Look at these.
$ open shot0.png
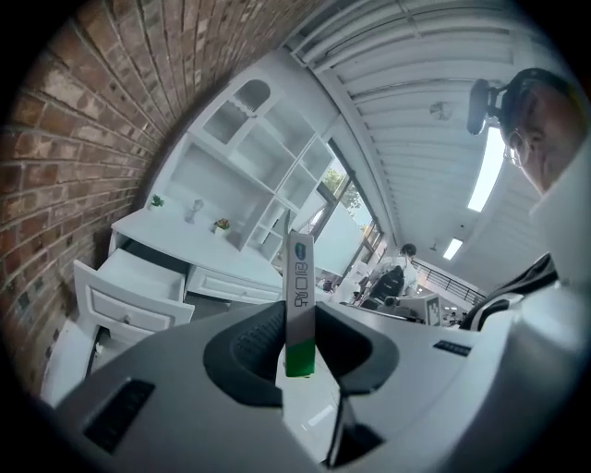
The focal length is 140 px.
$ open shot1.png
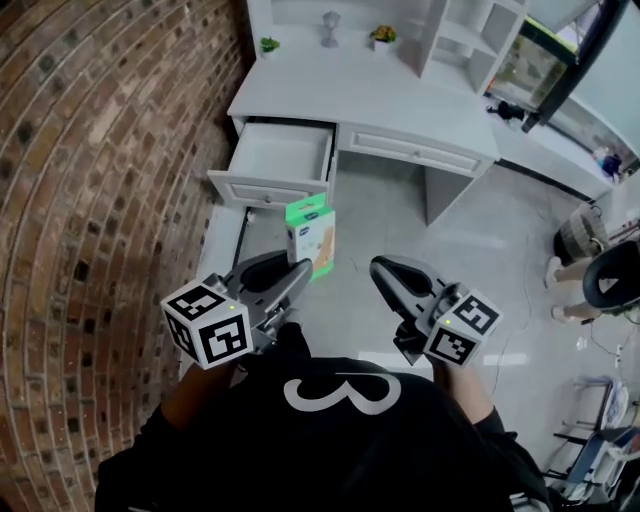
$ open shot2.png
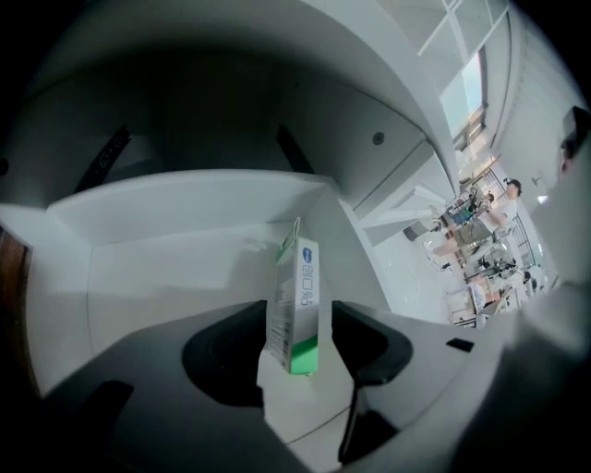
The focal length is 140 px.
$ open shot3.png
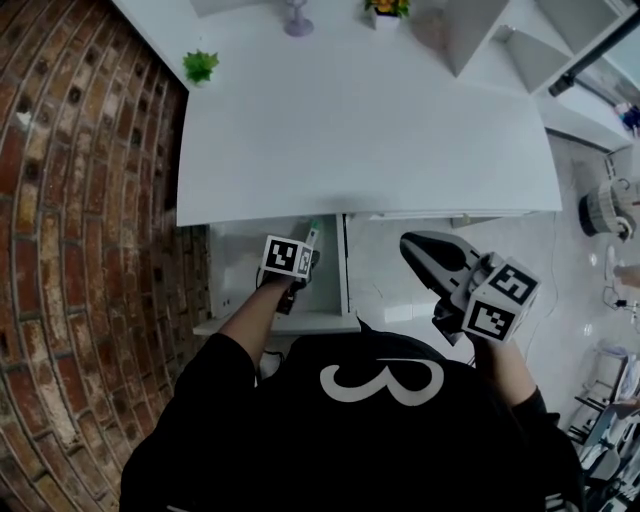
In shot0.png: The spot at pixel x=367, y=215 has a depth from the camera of 3.2 metres.
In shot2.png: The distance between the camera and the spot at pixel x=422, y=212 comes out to 0.3 metres.
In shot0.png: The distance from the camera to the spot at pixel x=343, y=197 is 2.4 metres.
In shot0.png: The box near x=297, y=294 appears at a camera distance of 0.1 metres.
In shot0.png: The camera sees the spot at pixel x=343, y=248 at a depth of 3.0 metres.
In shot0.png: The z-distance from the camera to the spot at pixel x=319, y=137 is 1.0 metres.
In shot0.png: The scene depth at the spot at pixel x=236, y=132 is 0.7 metres.
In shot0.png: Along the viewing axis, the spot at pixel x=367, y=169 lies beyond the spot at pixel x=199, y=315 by 1.1 metres.
